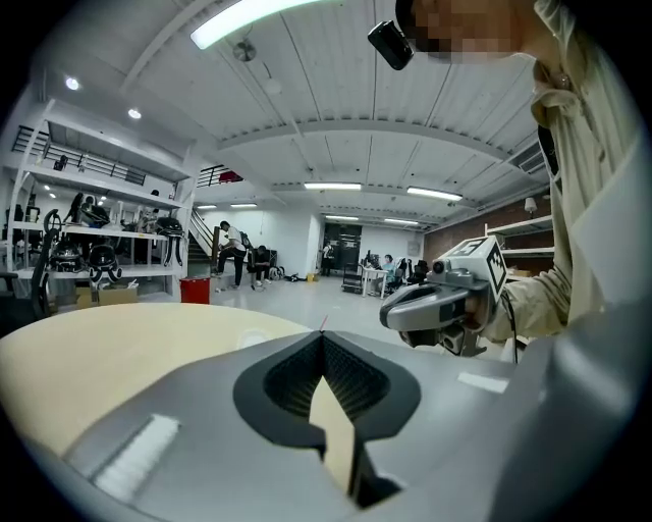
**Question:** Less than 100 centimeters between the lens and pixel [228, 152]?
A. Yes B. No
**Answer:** B. No

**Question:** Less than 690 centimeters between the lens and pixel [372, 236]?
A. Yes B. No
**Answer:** A. Yes

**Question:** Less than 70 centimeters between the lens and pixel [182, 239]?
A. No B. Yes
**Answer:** A. No

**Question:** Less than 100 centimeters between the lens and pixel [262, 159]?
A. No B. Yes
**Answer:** A. No

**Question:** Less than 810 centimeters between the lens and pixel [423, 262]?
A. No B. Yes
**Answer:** B. Yes

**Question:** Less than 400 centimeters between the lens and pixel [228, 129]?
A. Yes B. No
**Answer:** A. Yes

